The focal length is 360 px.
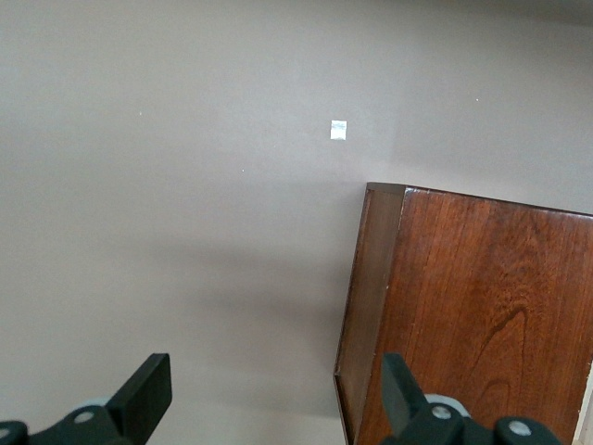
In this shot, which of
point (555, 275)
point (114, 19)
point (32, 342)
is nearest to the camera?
point (555, 275)

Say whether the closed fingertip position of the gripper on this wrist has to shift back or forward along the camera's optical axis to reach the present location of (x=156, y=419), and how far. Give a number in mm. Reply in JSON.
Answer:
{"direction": "back", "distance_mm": 31}

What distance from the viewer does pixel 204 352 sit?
622mm

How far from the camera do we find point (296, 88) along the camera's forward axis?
0.566 meters

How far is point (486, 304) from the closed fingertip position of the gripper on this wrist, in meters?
0.323

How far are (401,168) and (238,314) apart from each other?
14.45 inches

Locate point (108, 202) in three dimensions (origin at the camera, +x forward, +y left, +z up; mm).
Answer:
(584, 311, 39)

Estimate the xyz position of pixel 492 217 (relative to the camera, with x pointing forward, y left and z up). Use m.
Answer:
(0.386, -0.209, 0.010)

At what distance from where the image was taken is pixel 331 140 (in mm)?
578

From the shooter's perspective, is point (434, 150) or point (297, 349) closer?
point (434, 150)

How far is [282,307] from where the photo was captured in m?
0.614

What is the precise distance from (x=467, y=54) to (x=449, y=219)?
13.27 inches

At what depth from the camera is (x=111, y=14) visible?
54.5 centimetres

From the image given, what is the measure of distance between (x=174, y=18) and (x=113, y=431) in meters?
0.603

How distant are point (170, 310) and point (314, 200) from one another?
1.010ft

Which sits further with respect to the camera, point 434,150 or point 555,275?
point 434,150

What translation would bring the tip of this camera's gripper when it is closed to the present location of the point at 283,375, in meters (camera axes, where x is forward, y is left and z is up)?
(0.466, 0.017, -0.201)

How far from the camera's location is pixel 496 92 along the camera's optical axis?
574 millimetres

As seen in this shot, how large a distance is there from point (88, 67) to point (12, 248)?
323 millimetres

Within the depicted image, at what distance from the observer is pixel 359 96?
570 millimetres

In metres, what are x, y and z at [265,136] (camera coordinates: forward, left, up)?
(0.575, 0.054, 0.144)

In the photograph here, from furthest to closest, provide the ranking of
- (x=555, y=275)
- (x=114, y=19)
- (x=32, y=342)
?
1. (x=32, y=342)
2. (x=114, y=19)
3. (x=555, y=275)

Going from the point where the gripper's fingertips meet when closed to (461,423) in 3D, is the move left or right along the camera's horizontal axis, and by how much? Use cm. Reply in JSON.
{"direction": "right", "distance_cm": 5.6}

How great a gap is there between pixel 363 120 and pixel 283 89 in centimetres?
13.6

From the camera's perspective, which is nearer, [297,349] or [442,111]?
[442,111]

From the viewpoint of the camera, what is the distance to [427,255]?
38.9 centimetres

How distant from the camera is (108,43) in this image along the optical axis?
0.550 m
